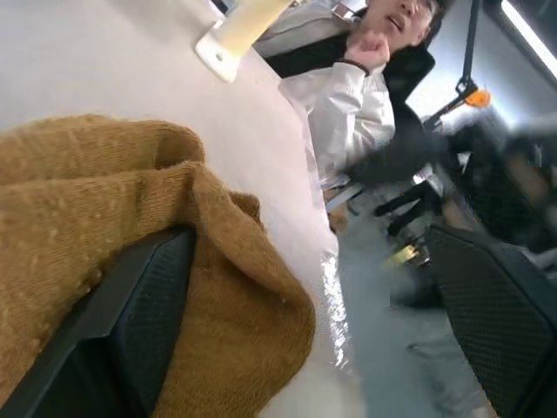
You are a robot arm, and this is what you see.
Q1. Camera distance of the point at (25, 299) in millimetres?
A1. Approximately 61 millimeters

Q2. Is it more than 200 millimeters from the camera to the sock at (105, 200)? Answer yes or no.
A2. No

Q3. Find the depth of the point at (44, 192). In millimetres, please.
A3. Approximately 64 millimeters

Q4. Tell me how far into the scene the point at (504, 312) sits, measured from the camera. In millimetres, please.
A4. Approximately 66 millimeters

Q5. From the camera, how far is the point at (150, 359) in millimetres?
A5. Approximately 68 millimeters

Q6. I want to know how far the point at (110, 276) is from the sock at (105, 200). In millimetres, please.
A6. Approximately 17 millimeters

